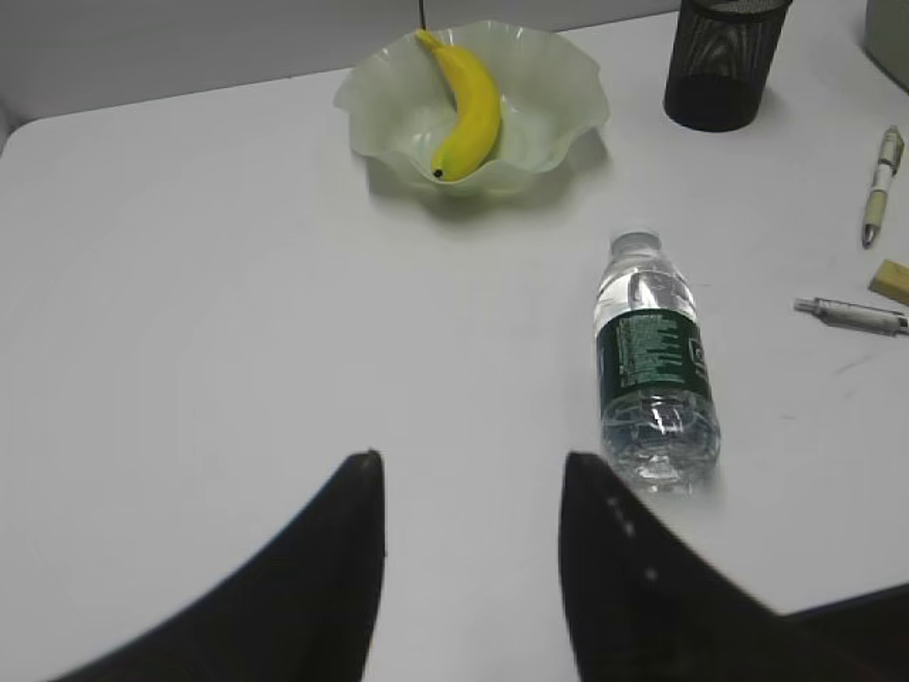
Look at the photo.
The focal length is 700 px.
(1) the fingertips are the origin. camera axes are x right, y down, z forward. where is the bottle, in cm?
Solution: (9.9, 1.5, 23.0)
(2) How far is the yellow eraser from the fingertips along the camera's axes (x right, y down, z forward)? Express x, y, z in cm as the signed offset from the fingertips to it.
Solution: (27.5, -5.9, 32.9)
